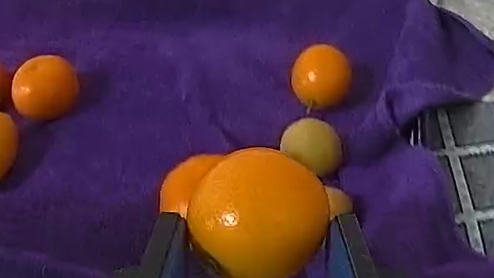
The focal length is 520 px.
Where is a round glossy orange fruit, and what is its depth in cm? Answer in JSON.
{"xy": [258, 216], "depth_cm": 10.7}
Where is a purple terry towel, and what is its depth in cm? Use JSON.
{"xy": [185, 62], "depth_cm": 30.1}
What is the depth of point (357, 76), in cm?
27.7
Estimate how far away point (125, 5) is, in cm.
32.8
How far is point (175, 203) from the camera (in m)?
0.194
